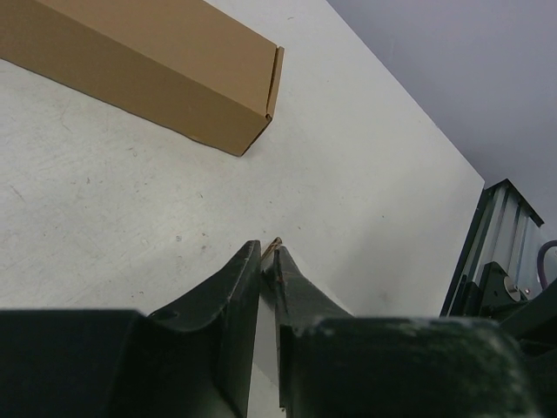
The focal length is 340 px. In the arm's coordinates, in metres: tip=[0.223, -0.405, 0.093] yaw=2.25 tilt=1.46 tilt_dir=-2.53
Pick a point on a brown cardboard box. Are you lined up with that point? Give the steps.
Brown cardboard box: at (175, 63)
Going straight down, the gripper lands at: (199, 301)
Offset right in the image ≈ -0.055 m
Offset up in the image ≈ 0.129 m
Image right, in the arm's axes = (cos(yaw), sin(yaw)) = (cos(2.25), sin(2.25)) = (-0.628, 0.778)
Image up, in the arm's axes = (-sin(yaw), cos(yaw)) = (-0.778, -0.628)
Move = offset right × image right + offset up × image up = -0.055 × (-0.628, 0.778) + 0.129 × (-0.778, -0.628) = (-0.066, -0.124) m
New position = tip + move = (0.223, -0.405) + (-0.066, -0.124) = (0.157, -0.529) m
Length of the move = √((-0.066)² + (-0.124)²) = 0.140 m
Lined up (within 0.02 m)? 0.140 ≥ 0.02, so no
